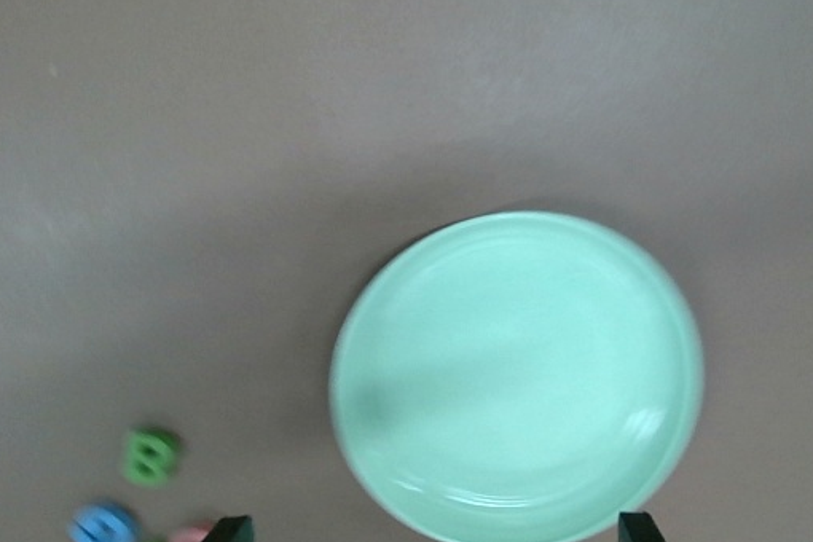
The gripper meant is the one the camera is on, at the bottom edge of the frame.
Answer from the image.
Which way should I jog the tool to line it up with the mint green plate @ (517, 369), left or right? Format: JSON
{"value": "right"}
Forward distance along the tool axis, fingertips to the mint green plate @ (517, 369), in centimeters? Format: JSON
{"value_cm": 19.0}
